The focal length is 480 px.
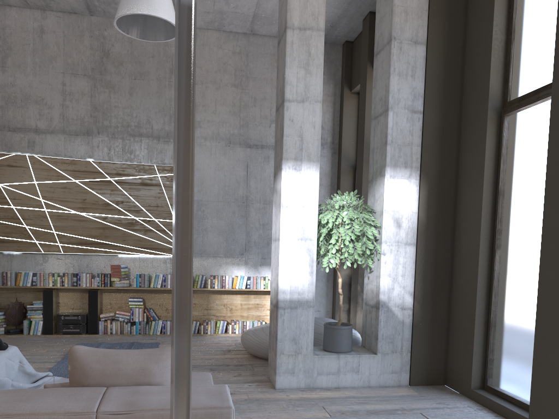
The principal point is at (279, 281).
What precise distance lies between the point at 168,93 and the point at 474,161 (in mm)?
5206

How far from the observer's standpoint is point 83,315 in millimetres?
7697

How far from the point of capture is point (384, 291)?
531 centimetres

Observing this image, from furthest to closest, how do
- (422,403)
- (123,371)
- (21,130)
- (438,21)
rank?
(21,130) > (438,21) > (422,403) > (123,371)

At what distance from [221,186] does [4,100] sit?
3597 mm

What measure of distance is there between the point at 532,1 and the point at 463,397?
3.94 metres

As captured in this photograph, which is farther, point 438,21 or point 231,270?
point 231,270

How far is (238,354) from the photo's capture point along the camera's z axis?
6756 millimetres

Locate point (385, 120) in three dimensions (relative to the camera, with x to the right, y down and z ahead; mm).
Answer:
(1159, -1756, 5225)

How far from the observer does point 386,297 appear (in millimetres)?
5324

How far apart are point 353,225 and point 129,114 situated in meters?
4.70

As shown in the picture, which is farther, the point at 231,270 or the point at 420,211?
the point at 231,270

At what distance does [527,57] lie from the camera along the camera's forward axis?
15.0 ft

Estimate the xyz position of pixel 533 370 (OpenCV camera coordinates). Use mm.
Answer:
(2198, 767, 4141)

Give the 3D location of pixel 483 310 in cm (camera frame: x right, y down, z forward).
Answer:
(214, 30, 500)

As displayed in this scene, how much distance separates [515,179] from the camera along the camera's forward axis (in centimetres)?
472

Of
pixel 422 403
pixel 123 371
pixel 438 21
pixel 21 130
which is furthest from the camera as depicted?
pixel 21 130

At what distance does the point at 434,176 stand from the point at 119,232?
16.7 feet

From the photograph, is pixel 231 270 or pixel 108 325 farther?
pixel 231 270

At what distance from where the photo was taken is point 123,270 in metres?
7.74

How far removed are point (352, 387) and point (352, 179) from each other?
4.38 meters

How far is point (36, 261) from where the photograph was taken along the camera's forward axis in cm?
778

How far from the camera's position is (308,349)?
5205mm
